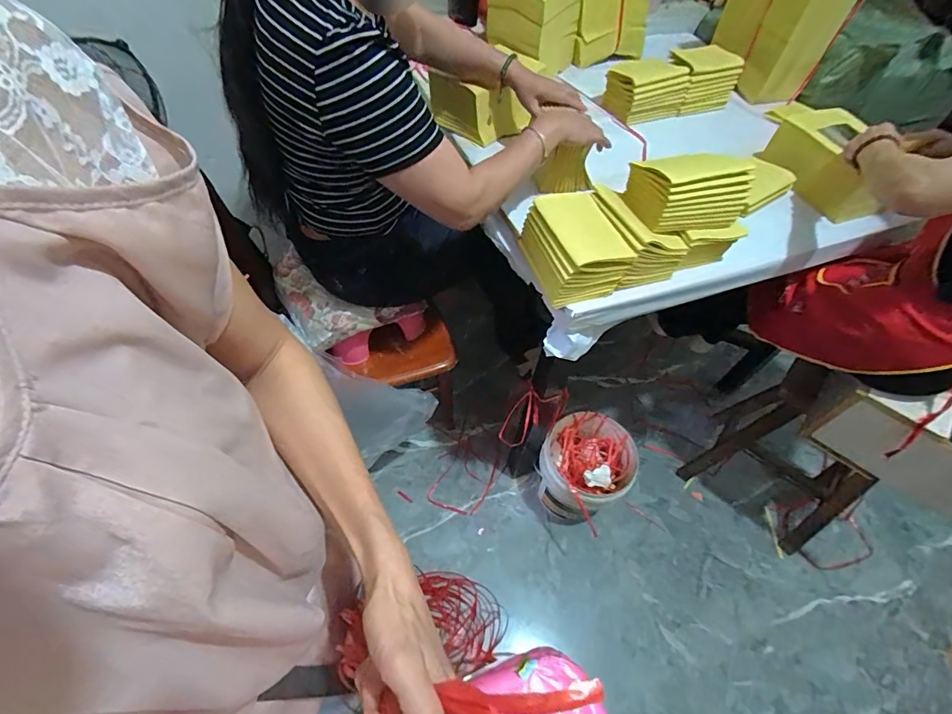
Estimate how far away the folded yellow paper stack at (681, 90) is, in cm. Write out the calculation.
Endpoints: (602, 96), (742, 71)
Actual span ≈ 34.2 cm
Span in the image = √((742 - 602)² + (96 - 71)²) = 142 px
Focal length ≈ 450 px
Depth = focal length · actual span / span in the image = 450 · 34.2 / 142 = 108.4 cm
